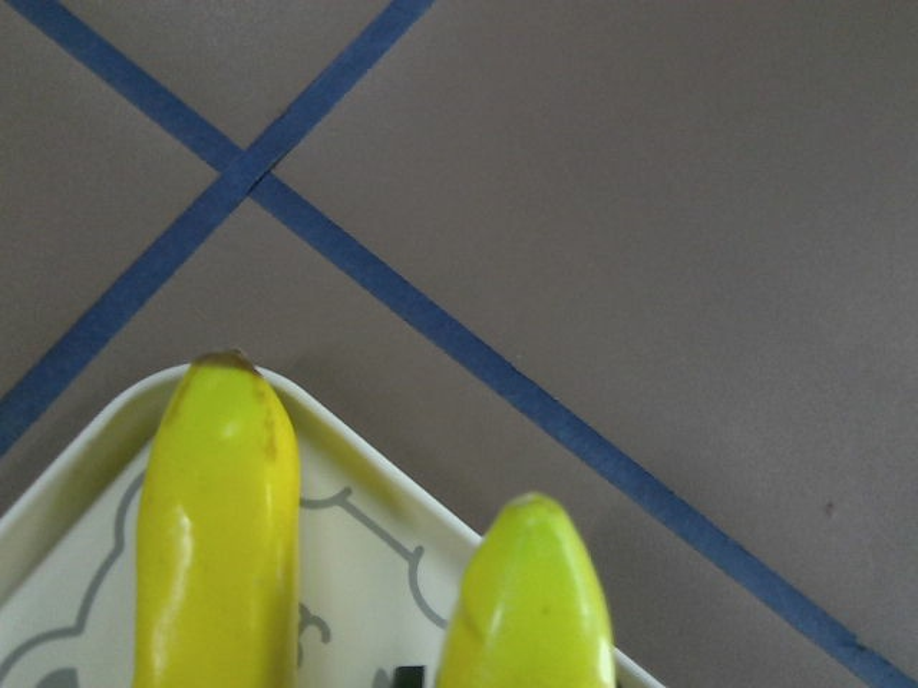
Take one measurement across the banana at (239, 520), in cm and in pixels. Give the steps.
Real size: about 3.3 cm
Edges: (137, 519), (297, 522)
Size in pixels = sqrt((297 - 137)^2 + (522 - 519)^2) = 160 px
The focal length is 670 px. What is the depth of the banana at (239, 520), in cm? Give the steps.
Distance from the camera = focal length * real size / size in pixels = 670 * 3.3 / 160 = 13.8 cm
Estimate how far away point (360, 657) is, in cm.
17.5
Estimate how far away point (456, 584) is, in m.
0.183
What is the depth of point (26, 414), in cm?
17.2
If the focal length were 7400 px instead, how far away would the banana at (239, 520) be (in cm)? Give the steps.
Distance from the camera = focal length * real size / size in pixels = 7400 * 3.3 / 160 = 152.6 cm
